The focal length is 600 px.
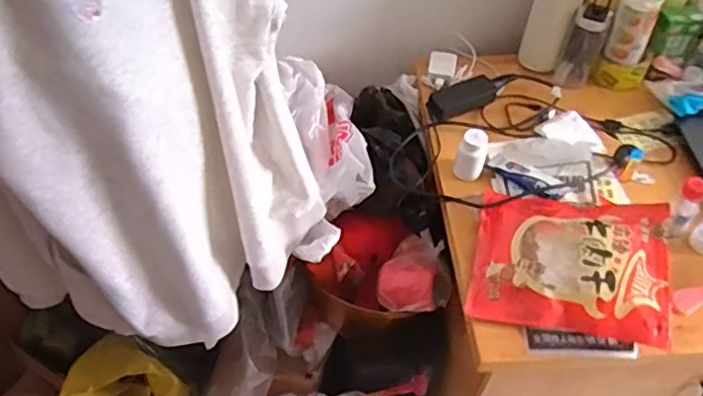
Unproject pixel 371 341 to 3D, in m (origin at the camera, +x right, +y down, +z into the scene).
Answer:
(0.040, 0.284, 1.180)

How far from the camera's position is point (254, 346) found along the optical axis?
1.082 metres

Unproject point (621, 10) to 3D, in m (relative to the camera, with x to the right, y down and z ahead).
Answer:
(0.419, -0.290, 0.982)

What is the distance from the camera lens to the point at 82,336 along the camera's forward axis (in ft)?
3.955

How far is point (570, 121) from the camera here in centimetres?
102.8

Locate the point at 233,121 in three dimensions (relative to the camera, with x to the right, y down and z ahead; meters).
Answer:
(-0.138, -0.089, 0.707)

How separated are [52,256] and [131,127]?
1.057 ft

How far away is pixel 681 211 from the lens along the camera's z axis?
0.853 m

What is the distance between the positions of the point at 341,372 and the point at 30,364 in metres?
0.629

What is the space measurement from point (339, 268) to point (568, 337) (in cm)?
36.1

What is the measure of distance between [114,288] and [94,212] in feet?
0.429

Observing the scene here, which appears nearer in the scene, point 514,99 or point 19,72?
point 19,72

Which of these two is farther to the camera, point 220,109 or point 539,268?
point 539,268

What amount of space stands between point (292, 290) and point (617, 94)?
0.669 metres

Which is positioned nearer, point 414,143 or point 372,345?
point 414,143

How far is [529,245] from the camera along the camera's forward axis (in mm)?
833

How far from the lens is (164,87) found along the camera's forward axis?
628mm

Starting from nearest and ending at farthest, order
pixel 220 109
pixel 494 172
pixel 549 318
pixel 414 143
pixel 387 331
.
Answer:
pixel 220 109
pixel 549 318
pixel 494 172
pixel 414 143
pixel 387 331

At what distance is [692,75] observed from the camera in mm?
1098

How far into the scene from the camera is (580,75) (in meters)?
1.072

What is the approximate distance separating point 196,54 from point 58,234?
249 millimetres

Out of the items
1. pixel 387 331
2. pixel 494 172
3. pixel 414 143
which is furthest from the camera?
pixel 387 331

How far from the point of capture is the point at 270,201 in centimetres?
88.8
